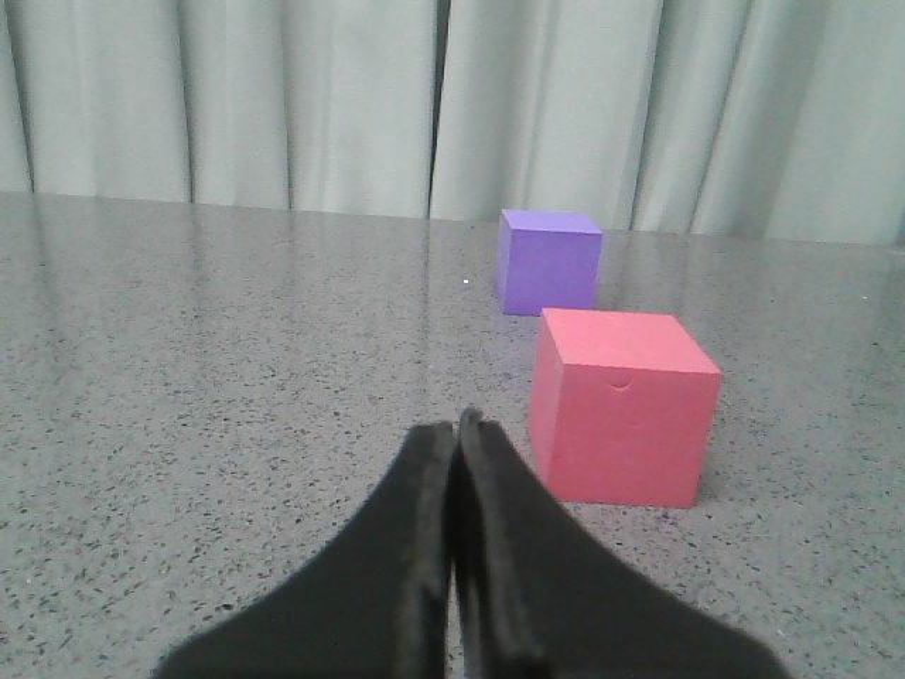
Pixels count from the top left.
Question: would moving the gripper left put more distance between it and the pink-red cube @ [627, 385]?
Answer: Yes.

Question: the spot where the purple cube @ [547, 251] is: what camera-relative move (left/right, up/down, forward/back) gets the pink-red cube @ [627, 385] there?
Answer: 0.1 inches left, 2.7 inches up, 7.7 inches forward.

